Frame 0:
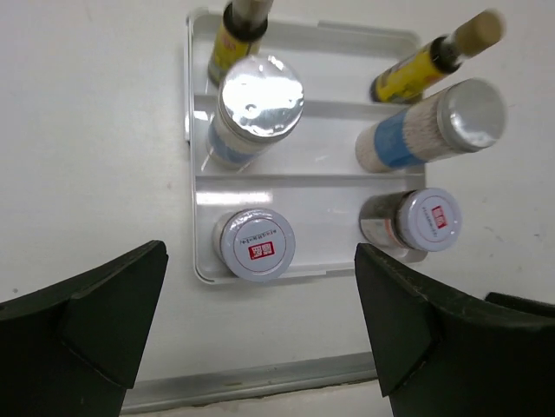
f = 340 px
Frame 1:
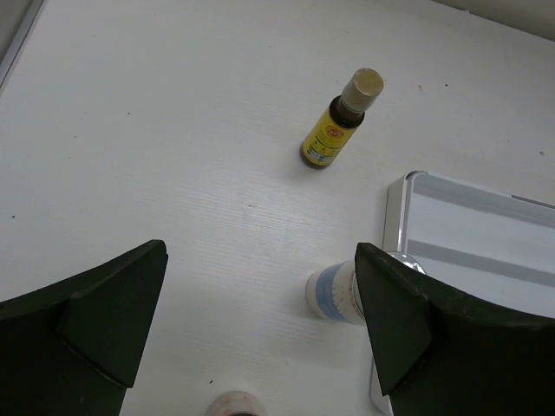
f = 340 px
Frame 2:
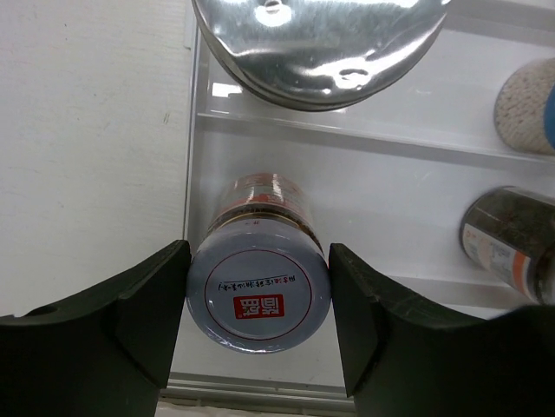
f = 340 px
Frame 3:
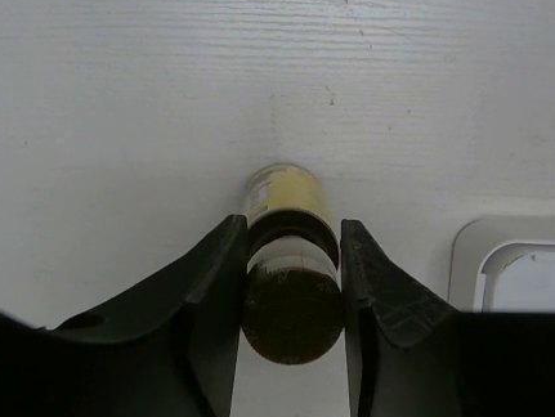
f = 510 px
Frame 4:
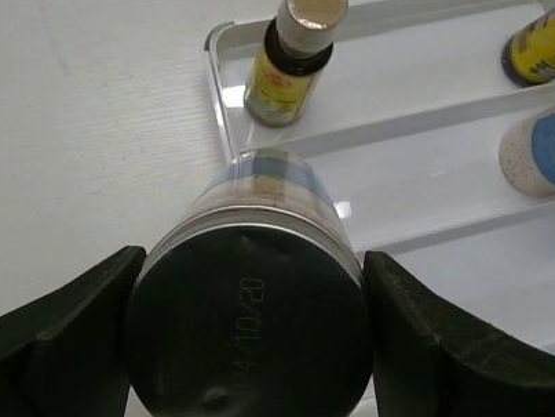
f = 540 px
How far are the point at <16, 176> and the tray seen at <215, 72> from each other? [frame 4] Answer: 158 mm
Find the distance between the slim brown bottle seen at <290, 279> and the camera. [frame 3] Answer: 132 mm
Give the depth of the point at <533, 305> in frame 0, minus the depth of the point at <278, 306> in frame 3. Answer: 119 mm
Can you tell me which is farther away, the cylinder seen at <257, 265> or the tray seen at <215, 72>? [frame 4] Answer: the tray
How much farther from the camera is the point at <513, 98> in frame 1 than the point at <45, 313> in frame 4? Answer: 418 mm
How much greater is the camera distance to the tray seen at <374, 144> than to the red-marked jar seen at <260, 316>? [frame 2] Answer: 89 mm
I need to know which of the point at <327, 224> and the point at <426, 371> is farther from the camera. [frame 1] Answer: the point at <327, 224>
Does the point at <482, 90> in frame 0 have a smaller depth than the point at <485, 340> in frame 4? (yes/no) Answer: no
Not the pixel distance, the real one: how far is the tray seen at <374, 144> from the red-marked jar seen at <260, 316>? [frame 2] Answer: 146 mm
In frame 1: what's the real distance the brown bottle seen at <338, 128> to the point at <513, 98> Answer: 365 mm
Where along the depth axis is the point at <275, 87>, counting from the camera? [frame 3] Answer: 271 mm
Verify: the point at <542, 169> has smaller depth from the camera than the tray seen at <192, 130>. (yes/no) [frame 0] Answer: no
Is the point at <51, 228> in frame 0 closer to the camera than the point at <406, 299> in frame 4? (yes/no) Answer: no
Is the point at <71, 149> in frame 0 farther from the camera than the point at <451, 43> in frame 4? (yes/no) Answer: no
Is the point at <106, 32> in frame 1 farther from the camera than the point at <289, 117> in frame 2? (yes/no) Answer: yes
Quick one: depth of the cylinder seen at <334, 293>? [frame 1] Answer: 295 mm
